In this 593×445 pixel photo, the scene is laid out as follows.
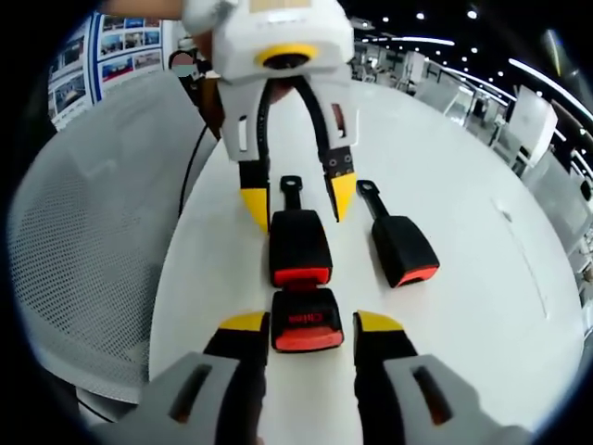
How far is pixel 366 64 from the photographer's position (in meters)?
3.717

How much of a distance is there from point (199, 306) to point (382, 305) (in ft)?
0.533

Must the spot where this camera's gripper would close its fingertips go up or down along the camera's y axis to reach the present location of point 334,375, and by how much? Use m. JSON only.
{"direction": "down", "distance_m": 0.052}

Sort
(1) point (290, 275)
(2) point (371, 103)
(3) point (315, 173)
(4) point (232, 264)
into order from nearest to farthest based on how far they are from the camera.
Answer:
(1) point (290, 275)
(4) point (232, 264)
(3) point (315, 173)
(2) point (371, 103)

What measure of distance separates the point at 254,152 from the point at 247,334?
11.6cm

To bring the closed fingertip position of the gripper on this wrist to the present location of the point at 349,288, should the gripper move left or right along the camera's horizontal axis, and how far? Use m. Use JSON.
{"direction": "right", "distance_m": 0.037}

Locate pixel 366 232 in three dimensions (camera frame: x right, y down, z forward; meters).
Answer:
(0.069, 0.006, 0.210)

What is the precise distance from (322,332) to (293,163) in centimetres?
24.4

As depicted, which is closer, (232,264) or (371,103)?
(232,264)

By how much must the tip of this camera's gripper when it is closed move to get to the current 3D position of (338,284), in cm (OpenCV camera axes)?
(2.7, -1.0, 4.4)

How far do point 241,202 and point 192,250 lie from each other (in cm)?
8.4

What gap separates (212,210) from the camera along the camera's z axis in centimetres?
22.0

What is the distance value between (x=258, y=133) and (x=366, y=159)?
0.793 feet

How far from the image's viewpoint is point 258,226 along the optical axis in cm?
20.7

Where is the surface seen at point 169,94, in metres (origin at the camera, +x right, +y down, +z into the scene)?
(-0.225, -0.221, 0.211)

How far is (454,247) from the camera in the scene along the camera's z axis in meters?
0.200

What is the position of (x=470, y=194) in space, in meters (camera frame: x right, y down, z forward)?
(0.337, -0.066, 0.288)

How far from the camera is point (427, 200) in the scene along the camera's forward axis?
256 millimetres

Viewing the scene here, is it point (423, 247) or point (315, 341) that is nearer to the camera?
point (315, 341)

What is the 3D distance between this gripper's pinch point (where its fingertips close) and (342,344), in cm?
4.2

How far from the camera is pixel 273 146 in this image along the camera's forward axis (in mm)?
328

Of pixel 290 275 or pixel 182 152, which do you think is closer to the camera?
pixel 290 275

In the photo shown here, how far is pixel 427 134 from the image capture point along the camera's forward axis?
48.0 centimetres

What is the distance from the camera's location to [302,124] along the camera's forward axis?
0.407m

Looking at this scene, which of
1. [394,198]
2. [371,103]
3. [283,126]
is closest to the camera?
[394,198]

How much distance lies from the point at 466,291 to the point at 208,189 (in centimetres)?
35.4

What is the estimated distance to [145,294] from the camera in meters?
0.148
